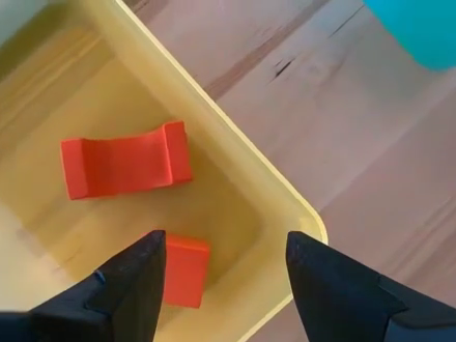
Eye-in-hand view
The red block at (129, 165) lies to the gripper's left.
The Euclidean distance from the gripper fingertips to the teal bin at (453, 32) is 0.16 m.
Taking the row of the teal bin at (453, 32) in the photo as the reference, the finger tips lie below it.
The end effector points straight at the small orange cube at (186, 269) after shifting 0.02 m to the left and 0.04 m down.
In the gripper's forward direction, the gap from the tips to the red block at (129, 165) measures 0.07 m.
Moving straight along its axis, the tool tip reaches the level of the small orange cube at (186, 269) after 0.04 m.
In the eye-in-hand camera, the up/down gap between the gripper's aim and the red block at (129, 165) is 0.01 m up.
